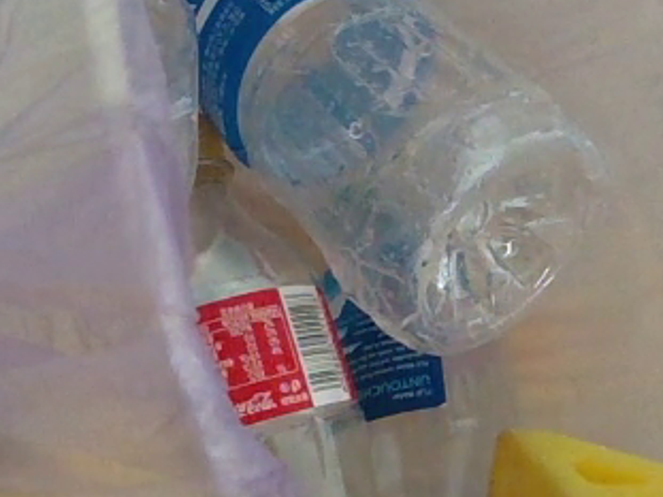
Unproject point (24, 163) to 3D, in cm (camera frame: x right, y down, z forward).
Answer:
(-2.5, -0.7, 6.7)

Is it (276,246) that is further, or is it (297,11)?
(276,246)

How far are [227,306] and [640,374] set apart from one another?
0.490 ft

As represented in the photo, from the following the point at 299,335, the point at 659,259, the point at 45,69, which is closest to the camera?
the point at 45,69

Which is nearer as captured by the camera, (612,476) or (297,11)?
(612,476)

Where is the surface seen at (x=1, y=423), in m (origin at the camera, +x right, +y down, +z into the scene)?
(-0.028, 0.015, 0.070)

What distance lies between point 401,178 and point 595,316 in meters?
0.151

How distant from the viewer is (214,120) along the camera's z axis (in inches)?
8.26

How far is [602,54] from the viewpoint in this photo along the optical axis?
0.283 m

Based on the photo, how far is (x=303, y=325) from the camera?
216 millimetres

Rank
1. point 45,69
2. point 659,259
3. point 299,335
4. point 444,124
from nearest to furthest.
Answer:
point 45,69 < point 444,124 < point 299,335 < point 659,259

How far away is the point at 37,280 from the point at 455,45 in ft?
0.444

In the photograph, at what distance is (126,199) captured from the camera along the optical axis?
0.204ft

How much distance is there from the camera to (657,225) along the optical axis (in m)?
0.284

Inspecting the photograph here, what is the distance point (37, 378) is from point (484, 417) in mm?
259

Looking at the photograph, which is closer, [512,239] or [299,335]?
[512,239]

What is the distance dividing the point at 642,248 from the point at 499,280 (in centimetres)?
12.2

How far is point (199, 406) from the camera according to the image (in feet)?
0.208

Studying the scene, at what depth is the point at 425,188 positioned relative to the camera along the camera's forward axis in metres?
0.168

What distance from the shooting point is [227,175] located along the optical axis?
22.8cm

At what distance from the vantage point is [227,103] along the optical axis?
0.649ft

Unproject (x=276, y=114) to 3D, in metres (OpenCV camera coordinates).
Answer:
(-0.013, -0.030, 0.186)
